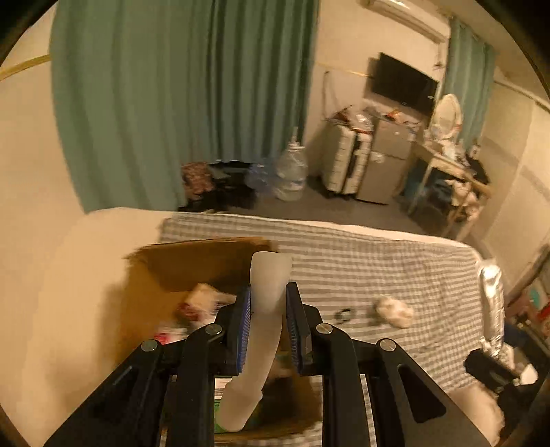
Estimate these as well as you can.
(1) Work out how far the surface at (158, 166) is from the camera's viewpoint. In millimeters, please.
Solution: Somewhere near 964mm.
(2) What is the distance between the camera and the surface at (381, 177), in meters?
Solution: 1.555m from the camera.
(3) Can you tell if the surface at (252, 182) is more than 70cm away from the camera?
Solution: Yep
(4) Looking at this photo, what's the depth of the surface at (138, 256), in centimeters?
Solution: 26.4cm.
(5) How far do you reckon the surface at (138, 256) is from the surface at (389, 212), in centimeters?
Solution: roughly 193.5cm
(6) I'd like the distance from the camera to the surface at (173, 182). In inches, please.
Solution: About 46.3in from the camera.
